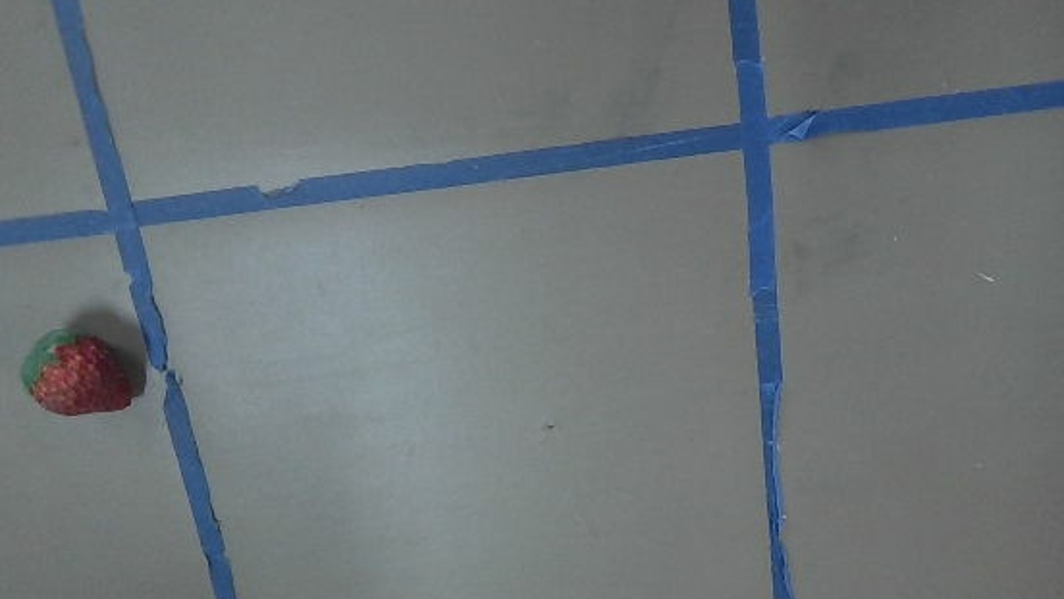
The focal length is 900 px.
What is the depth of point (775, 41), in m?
0.325
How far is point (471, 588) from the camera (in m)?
0.389
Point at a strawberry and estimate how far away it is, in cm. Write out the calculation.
Position in the image: (72, 370)
Edge pixels: (72, 334), (80, 413)
Size in pixels = √((80 - 72)² + (413 - 334)²) = 79 px
Real size ≈ 3.0 cm
Depth = focal length · real size / size in pixels = 900 · 3.0 / 79 = 34.2 cm
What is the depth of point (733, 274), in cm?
35.0
